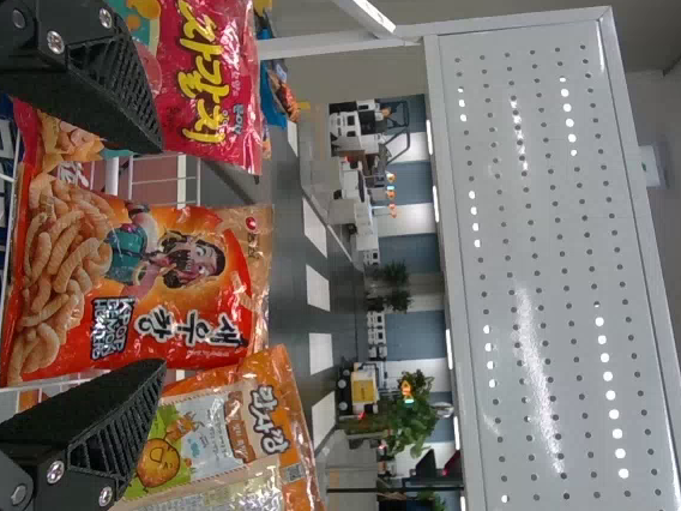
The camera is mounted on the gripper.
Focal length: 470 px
Question: What depth would a depth sensor at the camera report for the surface at [598, 168] (millimeters)?
Answer: 440

Question: Is there a white perforated panel in this image? (Y/N)
Answer: Y

